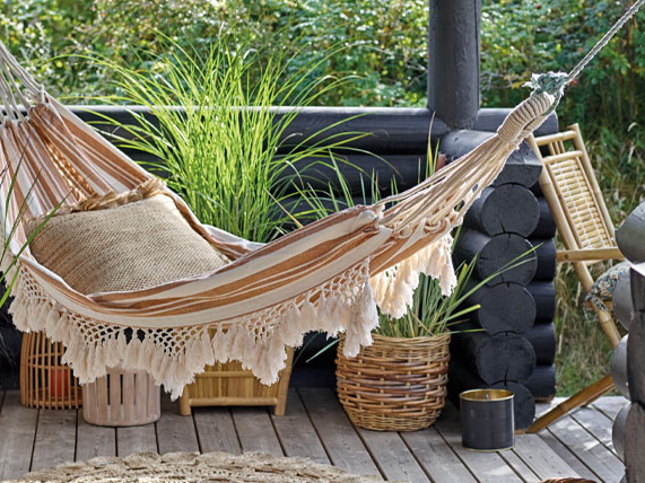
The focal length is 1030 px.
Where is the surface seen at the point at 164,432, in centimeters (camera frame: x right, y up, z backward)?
(-49, -60, -319)

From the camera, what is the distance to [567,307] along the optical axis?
175 inches

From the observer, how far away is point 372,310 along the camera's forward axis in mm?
2334

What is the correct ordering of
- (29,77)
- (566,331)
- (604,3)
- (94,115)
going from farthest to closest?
(604,3) > (566,331) > (94,115) > (29,77)

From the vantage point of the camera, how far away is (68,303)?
8.02 ft

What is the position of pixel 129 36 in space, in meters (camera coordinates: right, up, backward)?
(-1.09, 1.16, -5.79)

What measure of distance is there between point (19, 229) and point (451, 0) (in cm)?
173

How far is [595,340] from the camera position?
4430 millimetres

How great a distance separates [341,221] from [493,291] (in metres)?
1.04

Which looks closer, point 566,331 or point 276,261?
point 276,261

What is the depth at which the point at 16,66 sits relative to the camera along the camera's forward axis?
2.89m

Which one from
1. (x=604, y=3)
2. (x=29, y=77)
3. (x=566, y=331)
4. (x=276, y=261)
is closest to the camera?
(x=276, y=261)

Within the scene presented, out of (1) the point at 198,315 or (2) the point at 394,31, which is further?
(2) the point at 394,31

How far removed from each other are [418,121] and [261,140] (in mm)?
699

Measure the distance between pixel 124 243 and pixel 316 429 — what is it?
0.92 m

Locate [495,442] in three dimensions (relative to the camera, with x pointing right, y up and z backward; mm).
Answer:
(508, -593, -3031)

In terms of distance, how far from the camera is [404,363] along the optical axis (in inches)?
125

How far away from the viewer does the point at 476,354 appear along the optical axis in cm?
322

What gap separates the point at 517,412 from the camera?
324 cm

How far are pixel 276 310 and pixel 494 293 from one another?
3.40ft

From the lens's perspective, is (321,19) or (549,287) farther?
(321,19)

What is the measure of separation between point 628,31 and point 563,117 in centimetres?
55

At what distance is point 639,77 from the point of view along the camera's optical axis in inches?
217
